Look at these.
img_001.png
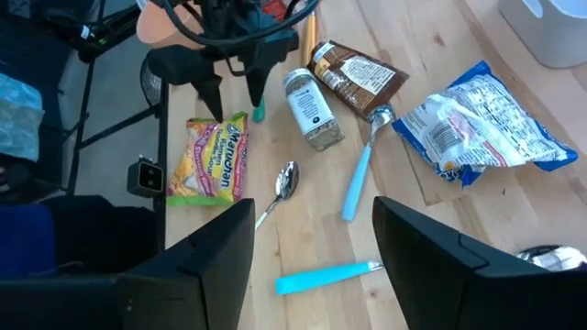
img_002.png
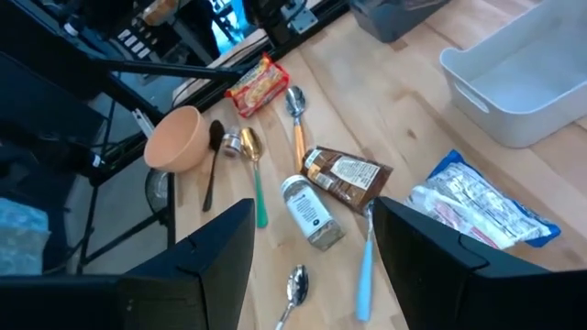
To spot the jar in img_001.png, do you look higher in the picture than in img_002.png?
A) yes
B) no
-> A)
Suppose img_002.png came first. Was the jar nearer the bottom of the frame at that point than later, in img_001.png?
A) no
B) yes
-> B)
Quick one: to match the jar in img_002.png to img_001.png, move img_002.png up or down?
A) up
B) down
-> A)
